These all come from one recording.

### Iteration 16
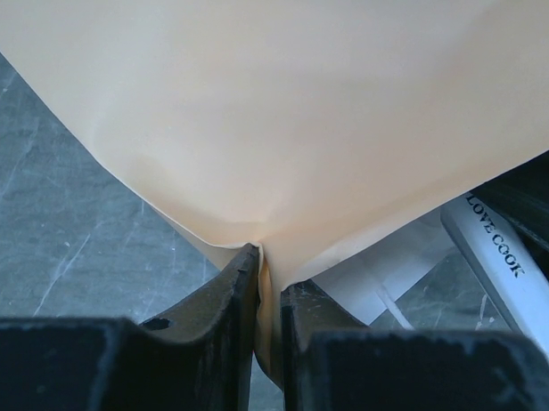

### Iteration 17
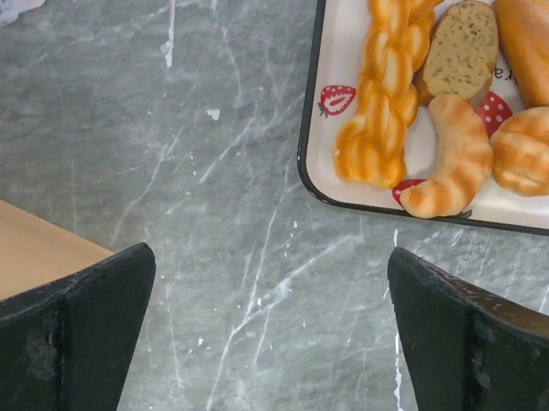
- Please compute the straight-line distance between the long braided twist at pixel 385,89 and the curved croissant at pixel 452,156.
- 8.8 cm
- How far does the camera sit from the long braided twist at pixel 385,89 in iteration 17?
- 36.0 cm
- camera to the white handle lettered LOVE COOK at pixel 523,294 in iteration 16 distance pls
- 15.9 cm
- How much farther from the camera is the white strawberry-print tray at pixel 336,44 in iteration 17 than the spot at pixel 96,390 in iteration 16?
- 35.3 cm
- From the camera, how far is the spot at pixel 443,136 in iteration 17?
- 35.6 cm
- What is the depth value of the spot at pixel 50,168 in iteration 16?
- 28.3 cm
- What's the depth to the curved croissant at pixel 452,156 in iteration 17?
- 34.7 cm
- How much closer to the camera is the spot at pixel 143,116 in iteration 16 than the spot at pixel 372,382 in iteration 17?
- 14.9 cm
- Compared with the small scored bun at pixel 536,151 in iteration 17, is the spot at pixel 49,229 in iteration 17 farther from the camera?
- Yes
